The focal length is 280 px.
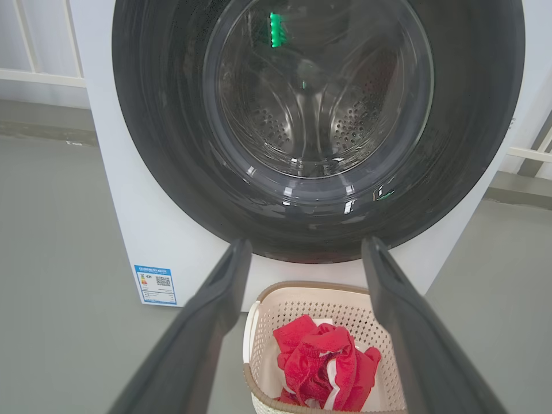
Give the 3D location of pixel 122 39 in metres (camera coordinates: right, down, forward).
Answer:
(-0.157, -0.173, 0.305)

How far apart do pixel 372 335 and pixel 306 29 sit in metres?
0.544

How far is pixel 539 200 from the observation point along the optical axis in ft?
3.998

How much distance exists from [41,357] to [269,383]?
14.99 inches

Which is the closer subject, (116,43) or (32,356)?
(116,43)

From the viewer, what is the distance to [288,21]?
1.111ft

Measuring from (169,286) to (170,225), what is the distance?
5.98 inches

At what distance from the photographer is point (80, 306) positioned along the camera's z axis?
1.814 feet

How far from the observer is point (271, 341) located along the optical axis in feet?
1.734

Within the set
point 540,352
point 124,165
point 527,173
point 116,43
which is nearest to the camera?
point 116,43

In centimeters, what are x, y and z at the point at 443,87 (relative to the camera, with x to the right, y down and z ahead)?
(21.5, -15.5, 34.0)

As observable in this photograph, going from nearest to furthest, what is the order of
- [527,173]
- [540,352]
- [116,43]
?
[116,43]
[540,352]
[527,173]

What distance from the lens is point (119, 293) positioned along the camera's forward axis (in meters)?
0.588

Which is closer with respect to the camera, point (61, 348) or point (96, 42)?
point (96, 42)

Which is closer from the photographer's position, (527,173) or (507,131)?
(507,131)

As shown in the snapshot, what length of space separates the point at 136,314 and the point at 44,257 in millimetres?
258

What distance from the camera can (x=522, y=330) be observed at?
66.2 centimetres

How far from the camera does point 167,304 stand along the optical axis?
593 mm

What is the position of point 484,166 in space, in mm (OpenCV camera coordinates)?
(285, -56, 352)

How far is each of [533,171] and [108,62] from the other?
176.0 cm

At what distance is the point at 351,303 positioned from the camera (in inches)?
21.03

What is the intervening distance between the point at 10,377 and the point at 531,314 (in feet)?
3.970

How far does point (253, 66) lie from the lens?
374 millimetres
